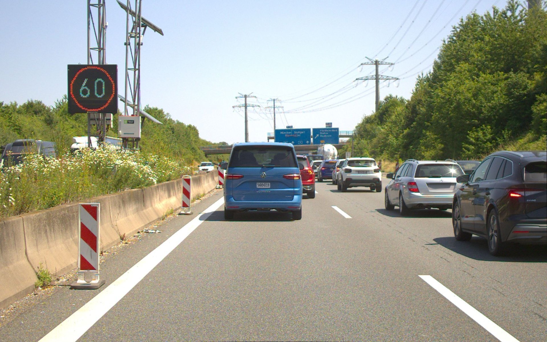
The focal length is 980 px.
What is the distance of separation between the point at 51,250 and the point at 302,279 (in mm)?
3113

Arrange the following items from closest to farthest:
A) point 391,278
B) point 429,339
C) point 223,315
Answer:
1. point 429,339
2. point 223,315
3. point 391,278

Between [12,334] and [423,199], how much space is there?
56.1 ft

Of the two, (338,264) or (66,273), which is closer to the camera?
(66,273)

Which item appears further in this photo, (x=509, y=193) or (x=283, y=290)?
(x=509, y=193)

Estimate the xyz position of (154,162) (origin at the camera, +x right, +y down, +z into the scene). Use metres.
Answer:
(-3.12, -0.14, 25.93)

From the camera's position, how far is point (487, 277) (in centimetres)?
1237

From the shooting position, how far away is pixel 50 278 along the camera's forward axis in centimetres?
1117

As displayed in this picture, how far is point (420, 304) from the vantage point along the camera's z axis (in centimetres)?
1003

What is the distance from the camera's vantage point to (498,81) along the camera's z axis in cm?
7771

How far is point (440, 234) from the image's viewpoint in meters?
19.2

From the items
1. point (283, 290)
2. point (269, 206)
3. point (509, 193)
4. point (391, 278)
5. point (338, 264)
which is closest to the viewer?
point (283, 290)

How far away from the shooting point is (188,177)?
30659 millimetres

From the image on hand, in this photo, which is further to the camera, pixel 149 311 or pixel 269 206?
pixel 269 206

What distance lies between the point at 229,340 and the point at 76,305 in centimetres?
246

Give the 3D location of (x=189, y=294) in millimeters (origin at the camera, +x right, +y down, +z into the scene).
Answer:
(-886, 1365, 10575)

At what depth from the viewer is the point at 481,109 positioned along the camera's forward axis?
77.6 m

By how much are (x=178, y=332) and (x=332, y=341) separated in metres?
1.35

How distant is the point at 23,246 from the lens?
35.6 feet

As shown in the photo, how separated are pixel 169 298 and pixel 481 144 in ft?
221

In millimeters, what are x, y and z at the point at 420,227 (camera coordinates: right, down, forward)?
(3157, 1256, 20713)

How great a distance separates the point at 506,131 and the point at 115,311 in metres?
69.8

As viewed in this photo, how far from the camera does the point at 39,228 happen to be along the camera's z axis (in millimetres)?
11546
